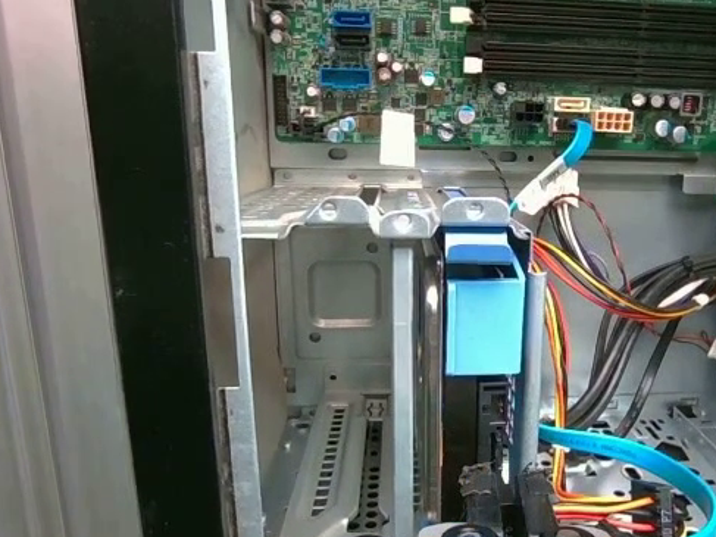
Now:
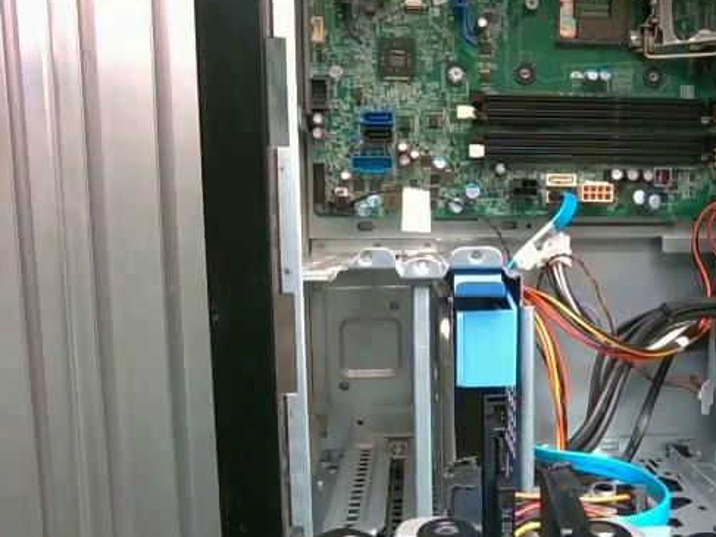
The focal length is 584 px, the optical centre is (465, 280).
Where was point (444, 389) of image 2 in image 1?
[430, 373]
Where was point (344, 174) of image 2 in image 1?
[311, 89]
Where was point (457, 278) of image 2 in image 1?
[450, 238]
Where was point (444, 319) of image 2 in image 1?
[432, 287]
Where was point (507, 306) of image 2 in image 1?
[513, 274]
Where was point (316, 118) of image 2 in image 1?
[275, 17]
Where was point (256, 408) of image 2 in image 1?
[183, 408]
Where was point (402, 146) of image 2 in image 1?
[381, 56]
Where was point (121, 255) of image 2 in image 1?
[44, 181]
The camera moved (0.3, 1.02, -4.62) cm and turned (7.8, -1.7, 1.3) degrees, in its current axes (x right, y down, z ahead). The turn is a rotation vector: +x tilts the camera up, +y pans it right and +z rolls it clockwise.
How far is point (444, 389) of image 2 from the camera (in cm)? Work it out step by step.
In image 1: (430, 373)
Lens distortion: small
Without the rotation = (430, 373) rotated by (-7.8, 1.7, -1.3) degrees = (450, 457)
Shift in y = 457 - 389 = 68 px
Pixels from centre = 457 - 280 = 177 px
Depth = (focal length * move down - pixels from centre * move ahead) / shift = (584 * 1.02 - 177 * (-4.62)) / 68 = (595.68 - (-817.74)) / 68 = 1413.42 / 68 = 20.8 cm
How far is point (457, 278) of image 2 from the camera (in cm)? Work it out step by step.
In image 1: (450, 238)
Lens distortion: small
Without the rotation = (450, 238) rotated by (-7.8, 1.7, -1.3) degrees = (467, 318)
Shift in y = 318 - 278 = 40 px
Pixels from centre = 318 - 280 = 38 px
Depth = (focal length * move down - pixels from centre * move ahead) / shift = (584 * 1.02 - 38 * (-4.62)) / 40 = (595.68 - (-175.56)) / 40 = 771.24 / 40 = 19.3 cm
